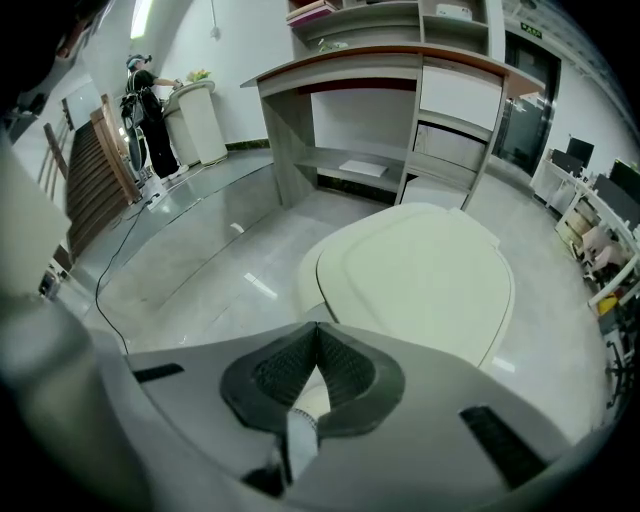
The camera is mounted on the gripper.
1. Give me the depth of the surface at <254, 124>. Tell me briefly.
Depth: 1078 mm.
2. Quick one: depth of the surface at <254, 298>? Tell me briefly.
The surface at <254, 298> sits about 557 mm away.
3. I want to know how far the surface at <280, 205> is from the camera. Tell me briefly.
Depth: 984 mm.
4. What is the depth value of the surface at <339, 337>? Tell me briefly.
Roughly 85 mm from the viewpoint.
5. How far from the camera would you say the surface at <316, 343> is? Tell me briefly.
The camera is 101 mm from the surface at <316, 343>.
